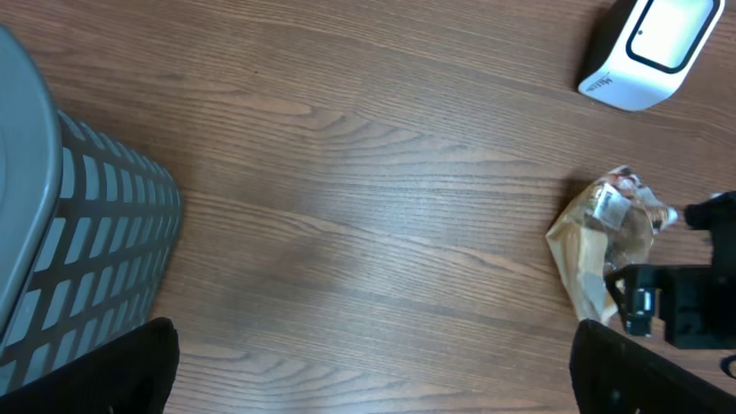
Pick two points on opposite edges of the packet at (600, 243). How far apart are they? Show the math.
Actual size ≈ 14.6 cm
Endpoints: (568, 292), (641, 183)
Size in the image = √((641 - 568)² + (292 - 183)²) = 131 px
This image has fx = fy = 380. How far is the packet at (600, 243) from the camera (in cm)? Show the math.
Depth = focal length × actual size / size in the image = 380 × 14.6 / 131 = 42.4 cm
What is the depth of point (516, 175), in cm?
44.8
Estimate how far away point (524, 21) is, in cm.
45.3
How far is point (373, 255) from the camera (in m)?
0.430
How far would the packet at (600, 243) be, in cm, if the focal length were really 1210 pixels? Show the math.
Depth = focal length × actual size / size in the image = 1210 × 14.6 / 131 = 134.9 cm
